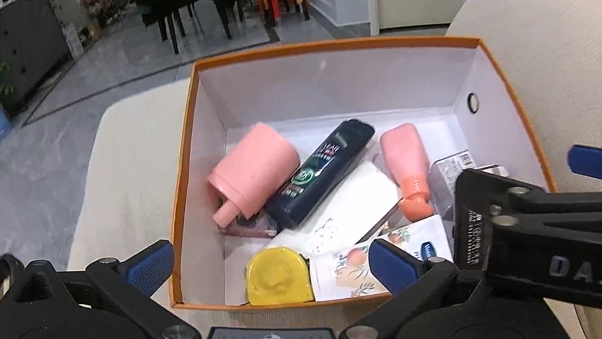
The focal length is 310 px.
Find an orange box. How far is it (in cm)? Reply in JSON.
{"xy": [498, 108], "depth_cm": 24.4}
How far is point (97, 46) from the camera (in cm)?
287.8
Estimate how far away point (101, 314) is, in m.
0.06
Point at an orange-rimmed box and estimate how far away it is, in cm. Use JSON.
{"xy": [182, 182], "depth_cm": 22.3}
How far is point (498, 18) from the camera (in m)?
0.33
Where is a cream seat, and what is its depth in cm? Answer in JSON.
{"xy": [124, 190], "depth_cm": 36.4}
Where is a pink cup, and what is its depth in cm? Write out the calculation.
Location: (253, 175)
Opposite edges: (224, 157), (268, 197)
Span in the image = √((268 - 224)² + (197 - 157)²) = 59 px
Physical span ≈ 5.1 cm
Distance = focal length · physical span / span in the image = 310 · 5.1 / 59 = 26.8 cm
